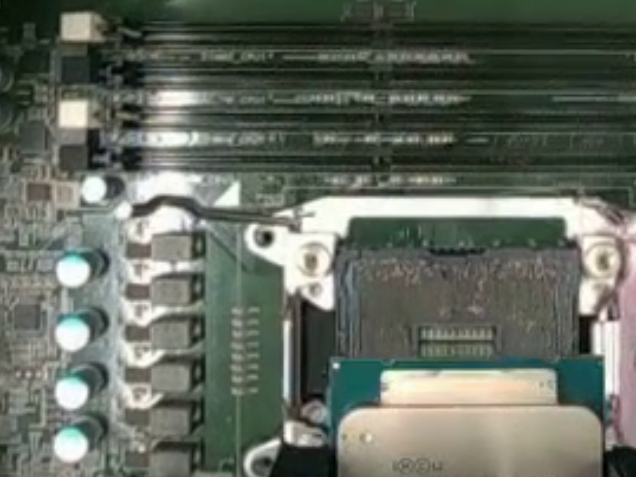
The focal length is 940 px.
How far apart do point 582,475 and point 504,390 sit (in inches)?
0.71

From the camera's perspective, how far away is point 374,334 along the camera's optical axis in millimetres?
232

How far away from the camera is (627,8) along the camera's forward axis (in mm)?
220

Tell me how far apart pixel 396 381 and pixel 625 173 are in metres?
0.101

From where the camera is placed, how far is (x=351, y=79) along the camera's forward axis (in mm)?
229

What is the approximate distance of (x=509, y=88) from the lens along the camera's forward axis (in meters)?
0.225

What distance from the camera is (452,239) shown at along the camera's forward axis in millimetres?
229

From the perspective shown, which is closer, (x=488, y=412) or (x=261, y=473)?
(x=488, y=412)

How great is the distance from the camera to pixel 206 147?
0.769 feet

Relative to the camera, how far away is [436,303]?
0.230 m

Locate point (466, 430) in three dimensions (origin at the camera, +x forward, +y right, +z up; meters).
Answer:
(0.154, 0.024, -0.031)

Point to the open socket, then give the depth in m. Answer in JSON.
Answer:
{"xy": [452, 298], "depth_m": 0.230}

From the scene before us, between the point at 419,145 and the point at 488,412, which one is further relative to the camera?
the point at 419,145

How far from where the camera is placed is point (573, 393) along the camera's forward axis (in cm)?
15.6

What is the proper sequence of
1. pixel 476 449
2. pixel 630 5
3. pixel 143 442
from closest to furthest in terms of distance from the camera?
pixel 476 449
pixel 630 5
pixel 143 442

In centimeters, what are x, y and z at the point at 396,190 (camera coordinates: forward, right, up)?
(23.1, 1.9, 1.2)

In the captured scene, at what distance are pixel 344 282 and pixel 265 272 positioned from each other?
0.064 ft
